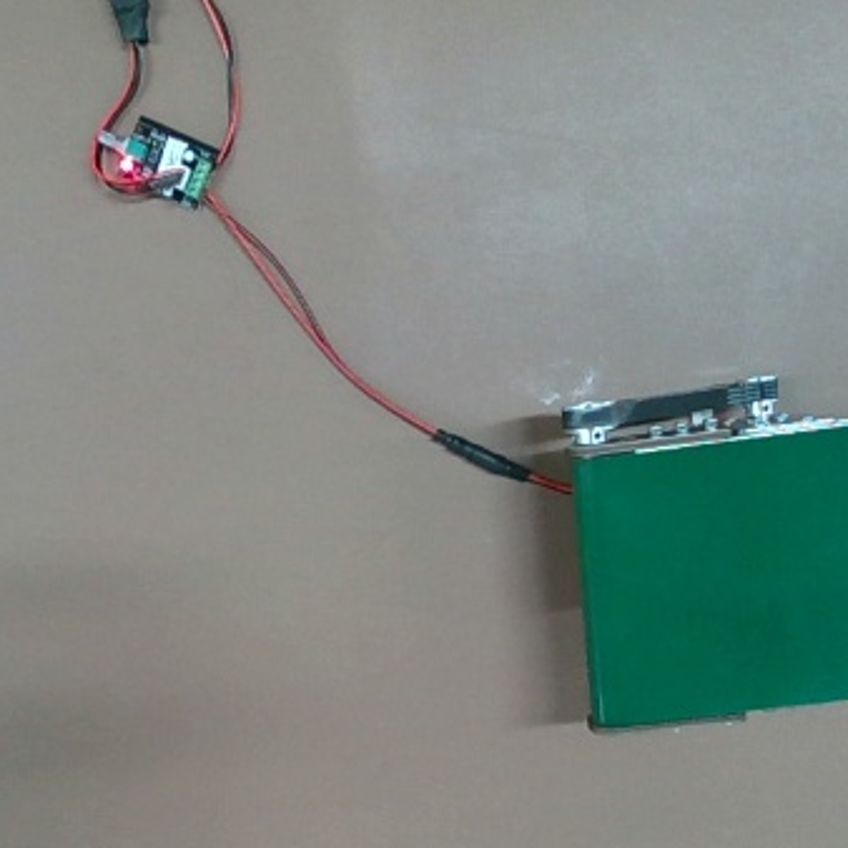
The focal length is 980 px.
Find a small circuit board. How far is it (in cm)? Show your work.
Location: (164, 154)
Edges: (123, 143), (210, 182)
Size in pixels = sqrt((210 - 123)^2 + (182 - 143)^2) = 95 px
True size: about 5.3 cm
Depth = focal length * true size / size in pixels = 980 * 5.3 / 95 = 54.7 cm
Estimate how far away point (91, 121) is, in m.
0.549
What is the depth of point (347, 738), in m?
0.608
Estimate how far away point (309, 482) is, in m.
0.581
